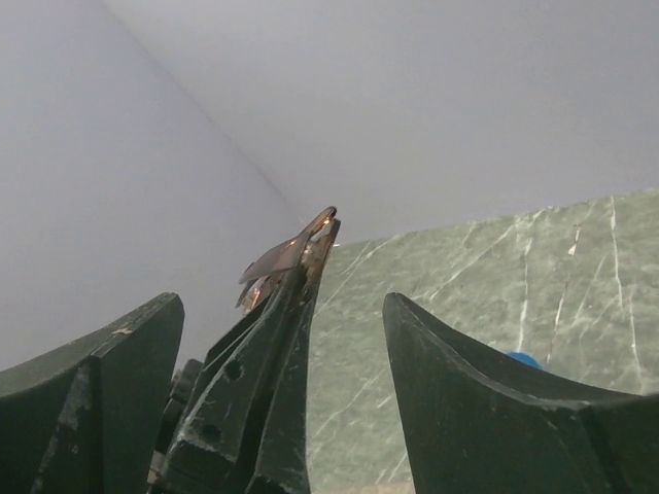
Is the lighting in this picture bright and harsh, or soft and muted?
Soft and muted

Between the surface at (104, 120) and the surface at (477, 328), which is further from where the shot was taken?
The surface at (104, 120)

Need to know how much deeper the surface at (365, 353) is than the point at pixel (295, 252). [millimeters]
458 mm

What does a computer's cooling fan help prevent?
Overheating

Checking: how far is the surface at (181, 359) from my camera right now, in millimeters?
775 mm

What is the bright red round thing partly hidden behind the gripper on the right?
The partly hidden round thing there is blue, not red, and it's unclear what it is.

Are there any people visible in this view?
No, nobody is visible.

